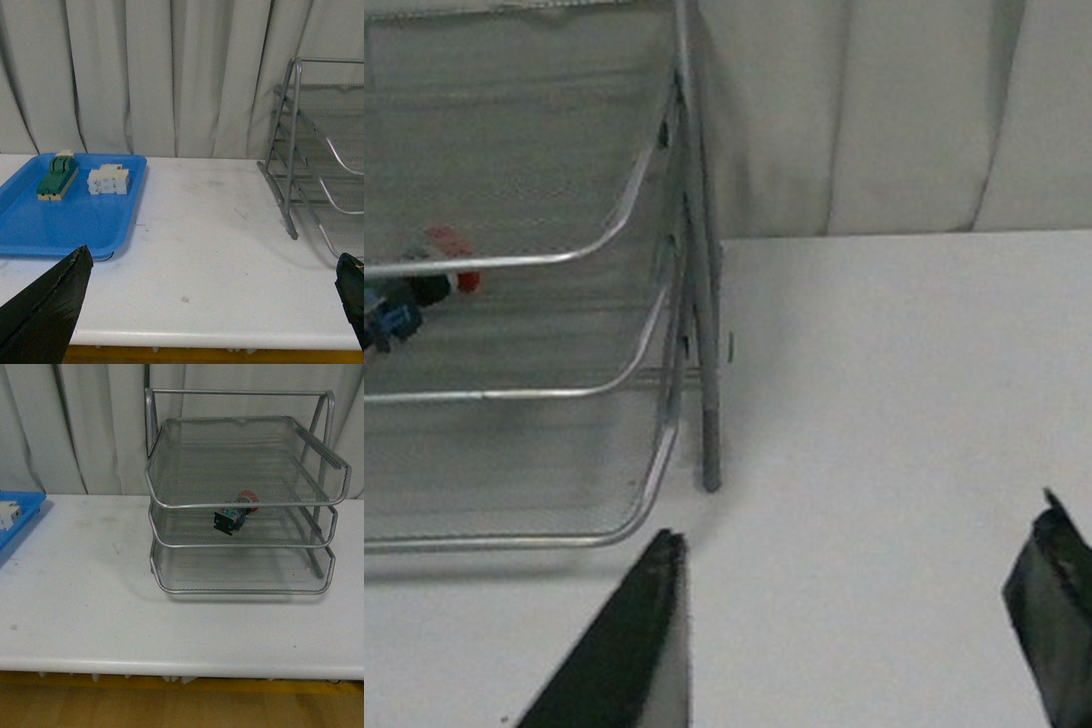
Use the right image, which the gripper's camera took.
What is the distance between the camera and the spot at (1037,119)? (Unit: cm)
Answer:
It's 68.2 cm away.
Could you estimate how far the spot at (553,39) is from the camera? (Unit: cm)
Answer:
64.6 cm, roughly.
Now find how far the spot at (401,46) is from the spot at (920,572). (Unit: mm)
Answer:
Roughly 486 mm in a straight line.
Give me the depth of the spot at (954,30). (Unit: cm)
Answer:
I'd say 65.0 cm.
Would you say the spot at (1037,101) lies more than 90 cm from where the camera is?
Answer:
No.
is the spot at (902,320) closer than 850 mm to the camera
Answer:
Yes.
